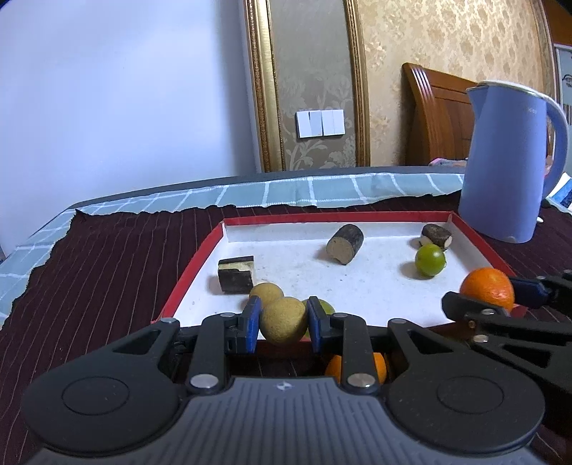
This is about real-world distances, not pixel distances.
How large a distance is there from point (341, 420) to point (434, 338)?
0.05 meters

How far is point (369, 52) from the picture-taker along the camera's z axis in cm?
80.8

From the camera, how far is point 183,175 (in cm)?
88.0

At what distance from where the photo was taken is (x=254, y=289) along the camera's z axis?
23.1 centimetres

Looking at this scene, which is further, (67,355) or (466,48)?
(466,48)

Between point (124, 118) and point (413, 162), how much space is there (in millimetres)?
1125

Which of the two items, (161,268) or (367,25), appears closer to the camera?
(161,268)

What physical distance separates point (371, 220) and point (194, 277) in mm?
222

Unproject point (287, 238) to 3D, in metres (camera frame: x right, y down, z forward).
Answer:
(0.005, 0.001, 0.342)

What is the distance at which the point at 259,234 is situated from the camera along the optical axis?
1.125 feet

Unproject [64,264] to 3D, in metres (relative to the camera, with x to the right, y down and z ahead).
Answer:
(-0.368, 0.046, 0.340)

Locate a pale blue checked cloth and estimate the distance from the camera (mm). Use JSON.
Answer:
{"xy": [322, 191], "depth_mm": 503}

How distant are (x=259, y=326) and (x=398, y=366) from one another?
7.7 centimetres

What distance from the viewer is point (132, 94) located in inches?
27.74

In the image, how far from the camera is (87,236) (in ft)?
1.38

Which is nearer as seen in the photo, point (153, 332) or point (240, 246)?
point (153, 332)

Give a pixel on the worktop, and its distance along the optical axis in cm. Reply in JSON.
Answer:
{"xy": [107, 258], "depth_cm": 35.1}

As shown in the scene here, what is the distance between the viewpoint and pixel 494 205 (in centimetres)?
29.5

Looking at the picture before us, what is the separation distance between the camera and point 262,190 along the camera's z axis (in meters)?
0.53
